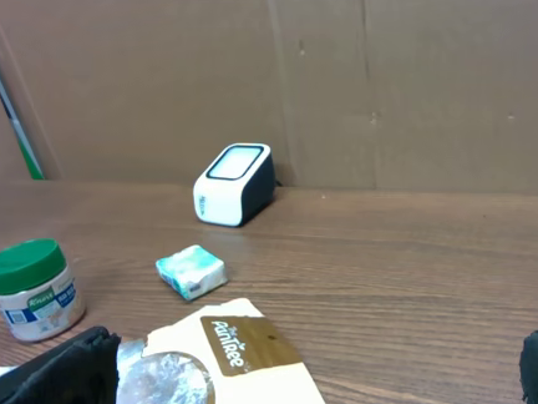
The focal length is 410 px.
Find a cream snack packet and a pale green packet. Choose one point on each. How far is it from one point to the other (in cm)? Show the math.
Cream snack packet: pixel (217, 375), depth ~ 28.9 cm
Pale green packet: pixel (189, 269), depth ~ 43.9 cm
Gap in the image plane ~ 8.7 cm
Depth gap = 43.9 - 28.9 = 15.0 cm
Distance = sqrt(gap in the image plane**2 + depth gap**2) = sqrt(8.7**2 + 15.0**2) = 17.3 cm
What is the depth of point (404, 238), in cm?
50.5
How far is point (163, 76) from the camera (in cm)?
72.3
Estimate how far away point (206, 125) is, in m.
0.731
